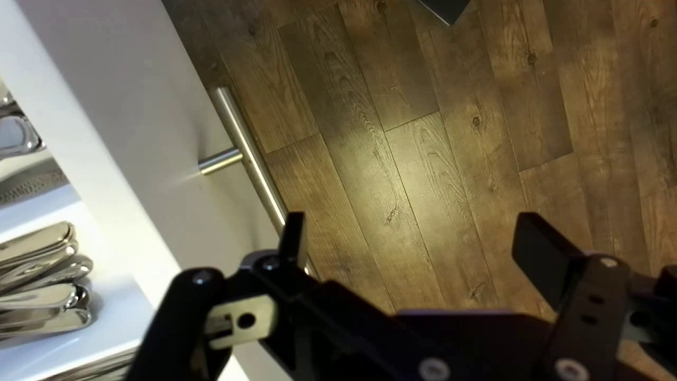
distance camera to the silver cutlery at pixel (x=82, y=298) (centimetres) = 26.7
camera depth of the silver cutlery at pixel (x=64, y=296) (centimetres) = 25.8
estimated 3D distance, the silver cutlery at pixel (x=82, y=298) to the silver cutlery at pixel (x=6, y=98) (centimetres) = 13.5
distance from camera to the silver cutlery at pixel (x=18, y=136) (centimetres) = 22.9
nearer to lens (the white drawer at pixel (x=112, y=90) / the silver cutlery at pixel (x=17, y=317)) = white drawer
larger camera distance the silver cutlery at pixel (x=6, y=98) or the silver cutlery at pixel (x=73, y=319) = silver cutlery at pixel (x=73, y=319)
